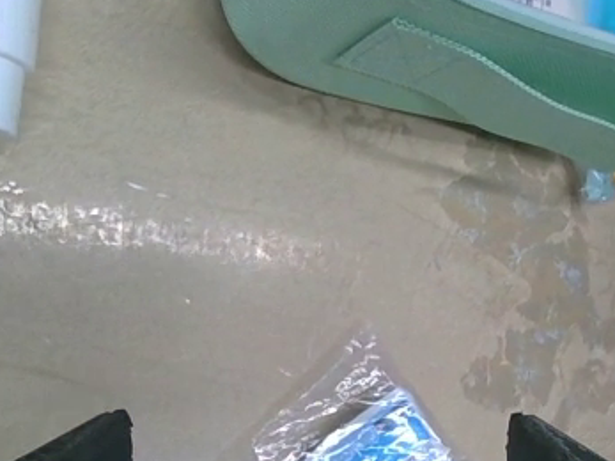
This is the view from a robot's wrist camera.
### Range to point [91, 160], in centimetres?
I'd say 23.8cm.

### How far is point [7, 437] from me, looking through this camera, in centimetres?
Depth: 21.5cm.

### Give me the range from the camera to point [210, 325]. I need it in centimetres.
That's 25.1cm.

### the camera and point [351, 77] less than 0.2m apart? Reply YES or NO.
NO

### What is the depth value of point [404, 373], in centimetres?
29.0cm, roughly.

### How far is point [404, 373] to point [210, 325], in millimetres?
About 90mm, straight-line.

